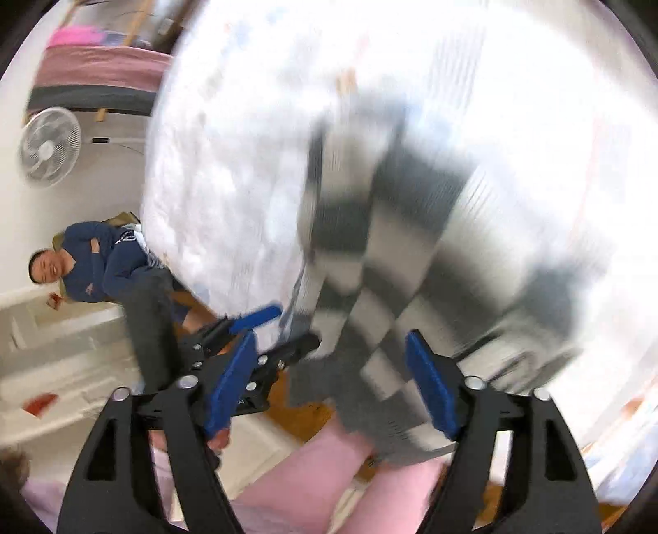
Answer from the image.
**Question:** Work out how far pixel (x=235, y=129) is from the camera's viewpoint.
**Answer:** 36.2 centimeters.

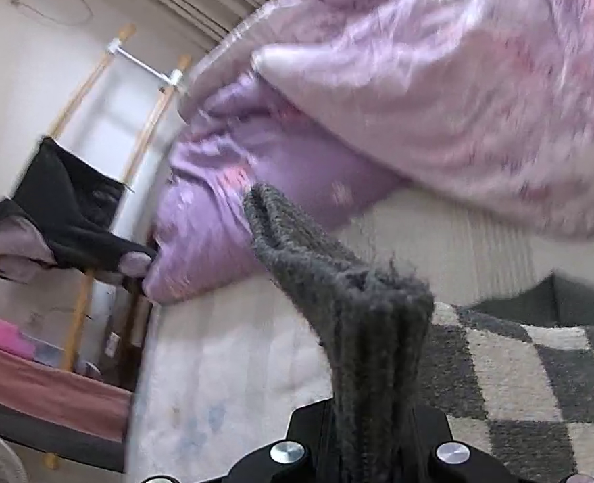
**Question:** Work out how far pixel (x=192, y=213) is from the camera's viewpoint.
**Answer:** 92.3 centimeters.

